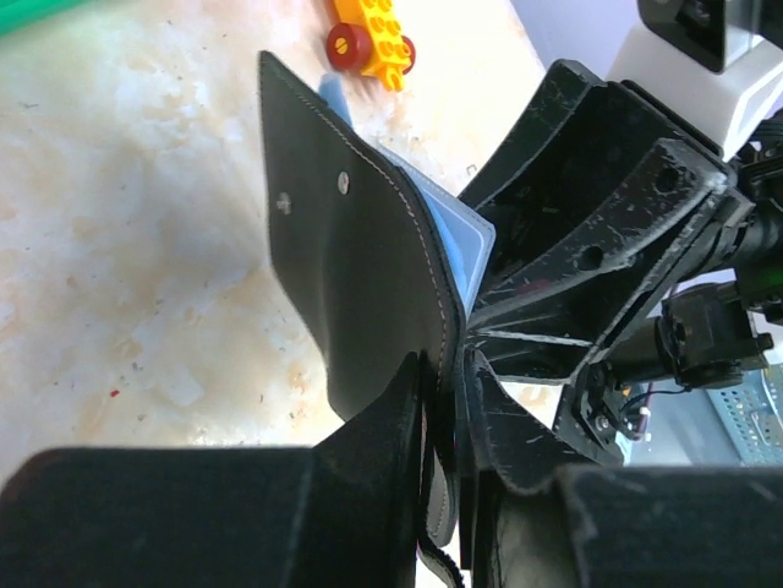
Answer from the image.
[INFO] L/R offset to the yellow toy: Left 1.9 in.
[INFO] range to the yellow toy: 13.0 in.
